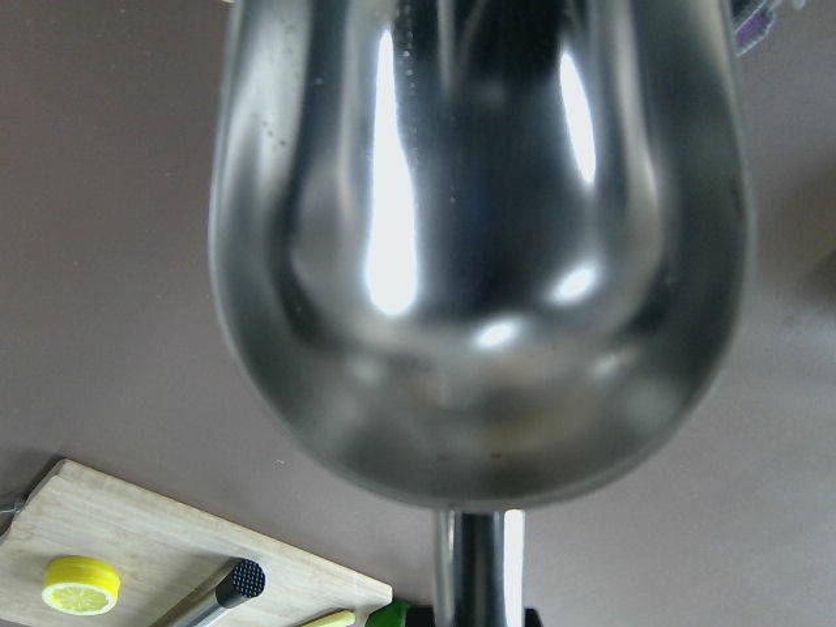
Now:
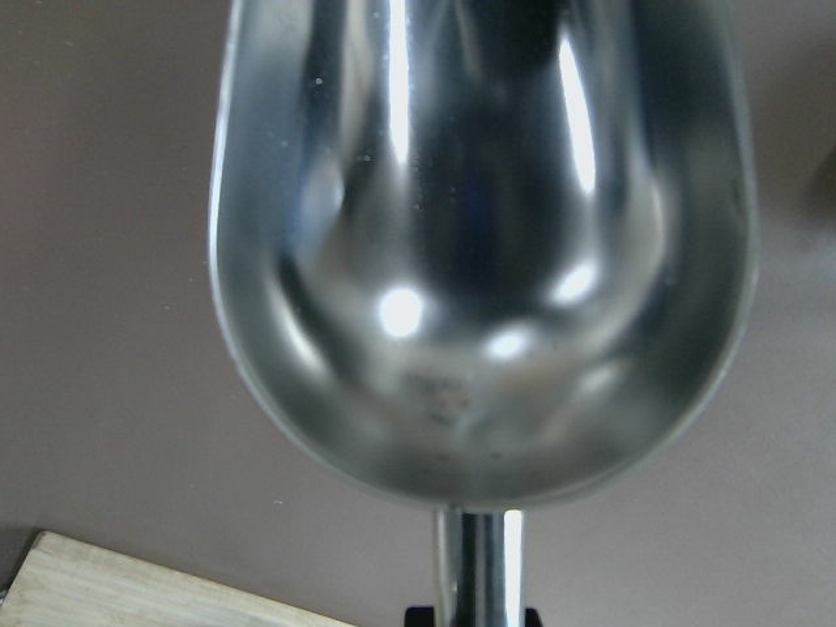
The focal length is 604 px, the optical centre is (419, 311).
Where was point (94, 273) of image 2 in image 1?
[144, 258]
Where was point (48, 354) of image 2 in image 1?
[90, 319]
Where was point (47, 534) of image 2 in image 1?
[67, 463]
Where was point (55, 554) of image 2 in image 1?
[74, 481]
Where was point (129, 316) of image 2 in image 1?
[171, 298]
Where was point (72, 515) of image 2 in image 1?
[92, 448]
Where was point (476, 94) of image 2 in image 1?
moved
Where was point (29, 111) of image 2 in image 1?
[102, 110]
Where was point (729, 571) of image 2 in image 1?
[655, 556]
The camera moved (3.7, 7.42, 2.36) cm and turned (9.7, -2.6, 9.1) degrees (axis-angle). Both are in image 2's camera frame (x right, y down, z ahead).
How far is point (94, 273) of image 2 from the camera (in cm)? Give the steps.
Same point in image 1: (144, 258)
Lens distortion: small
With the camera's turn undone = (144, 258) rotated by (-9.7, 2.6, -9.1) degrees = (178, 402)
Parallax in y = 402 - 273 = 129 px
Pixels from centre = 402 - 311 = 91 px
Depth = (focal length · move down - pixels from centre · move ahead) / parallax = (604 · 7.42 - 91 · 2.36) / 129 = (4481.68 - 214.76) / 129 = 4266.92 / 129 = 33.1 cm
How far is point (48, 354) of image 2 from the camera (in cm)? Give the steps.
Same point in image 1: (90, 319)
Lens distortion: small
With the camera's turn undone = (90, 319) rotated by (-9.7, 2.6, -9.1) degrees = (131, 471)
Parallax in y = 471 - 354 = 117 px
Pixels from centre = 471 - 311 = 160 px
Depth = (focal length · move down - pixels from centre · move ahead) / parallax = (604 · 7.42 - 160 · 2.36) / 117 = (4481.68 - 377.6) / 117 = 4104.08 / 117 = 35.1 cm
